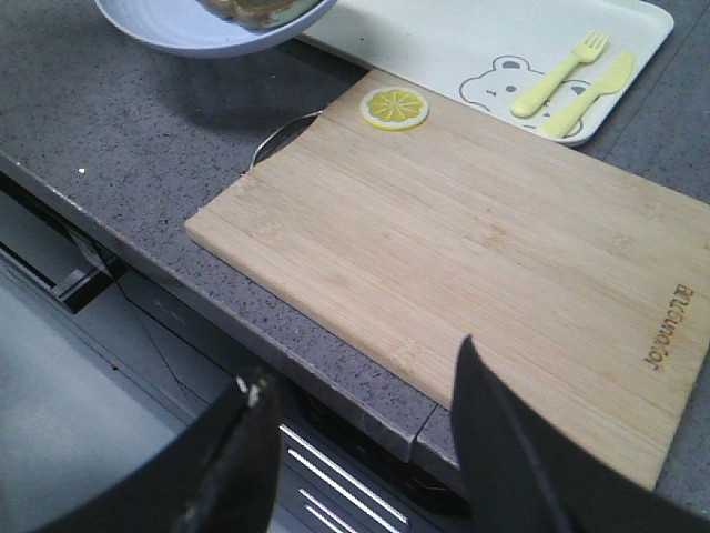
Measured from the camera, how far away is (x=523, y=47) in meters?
0.546

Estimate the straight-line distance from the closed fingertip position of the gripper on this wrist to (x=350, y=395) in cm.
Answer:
21.8

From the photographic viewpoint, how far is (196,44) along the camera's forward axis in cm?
45.3

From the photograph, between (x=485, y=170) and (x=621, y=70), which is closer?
(x=485, y=170)

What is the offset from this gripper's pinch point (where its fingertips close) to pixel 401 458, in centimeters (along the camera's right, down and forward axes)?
(2.7, 9.0, 21.2)

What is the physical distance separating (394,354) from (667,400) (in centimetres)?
15.3

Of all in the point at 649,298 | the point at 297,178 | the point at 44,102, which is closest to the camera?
the point at 649,298

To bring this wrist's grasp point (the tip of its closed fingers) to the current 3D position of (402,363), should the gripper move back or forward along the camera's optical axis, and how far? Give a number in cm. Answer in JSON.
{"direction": "forward", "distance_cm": 20.7}

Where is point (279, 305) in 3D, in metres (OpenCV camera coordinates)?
(-0.049, 0.035, 0.365)

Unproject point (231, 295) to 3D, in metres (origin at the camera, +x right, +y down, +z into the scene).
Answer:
(-0.082, 0.029, 0.373)

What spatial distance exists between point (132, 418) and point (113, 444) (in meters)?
0.060

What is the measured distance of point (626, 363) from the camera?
0.321m

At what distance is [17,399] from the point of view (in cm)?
118.9

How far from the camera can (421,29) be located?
0.567 meters

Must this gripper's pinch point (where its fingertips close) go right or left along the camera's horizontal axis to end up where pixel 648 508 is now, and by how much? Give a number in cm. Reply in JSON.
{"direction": "right", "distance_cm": 3.1}

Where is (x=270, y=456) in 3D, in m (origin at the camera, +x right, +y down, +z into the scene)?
(-0.014, 0.035, 0.094)

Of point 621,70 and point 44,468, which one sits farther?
point 44,468

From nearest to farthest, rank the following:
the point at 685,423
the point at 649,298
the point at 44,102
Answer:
the point at 685,423
the point at 649,298
the point at 44,102

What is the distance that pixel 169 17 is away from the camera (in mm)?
487

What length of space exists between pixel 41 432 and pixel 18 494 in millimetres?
122

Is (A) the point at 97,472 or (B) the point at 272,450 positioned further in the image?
(A) the point at 97,472

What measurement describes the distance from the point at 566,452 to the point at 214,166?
412 millimetres

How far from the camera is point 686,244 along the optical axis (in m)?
0.374

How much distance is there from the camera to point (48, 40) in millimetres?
562

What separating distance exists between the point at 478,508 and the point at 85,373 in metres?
1.308

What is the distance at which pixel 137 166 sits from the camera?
0.451m

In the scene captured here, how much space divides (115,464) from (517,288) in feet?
3.370
